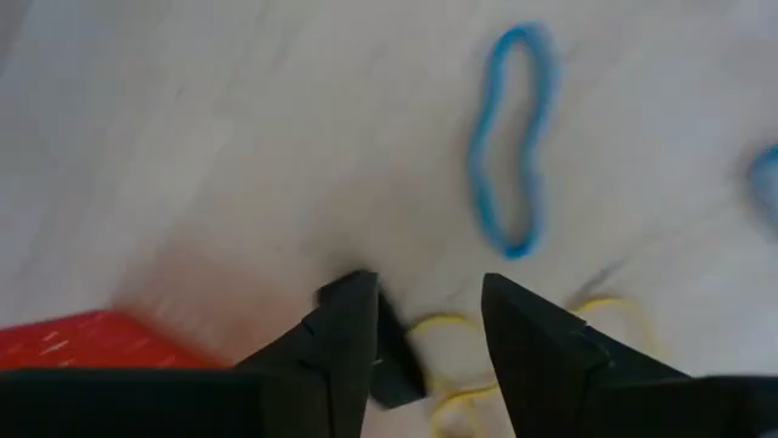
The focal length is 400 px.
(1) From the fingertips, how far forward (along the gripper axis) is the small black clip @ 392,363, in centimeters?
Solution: 2.8 cm
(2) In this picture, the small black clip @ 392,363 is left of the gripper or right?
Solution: left
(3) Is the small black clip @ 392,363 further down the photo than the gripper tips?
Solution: yes
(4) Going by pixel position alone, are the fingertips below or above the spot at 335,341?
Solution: above
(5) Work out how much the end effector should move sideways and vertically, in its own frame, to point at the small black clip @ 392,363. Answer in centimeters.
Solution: 1.0 cm to the left / 4.8 cm down
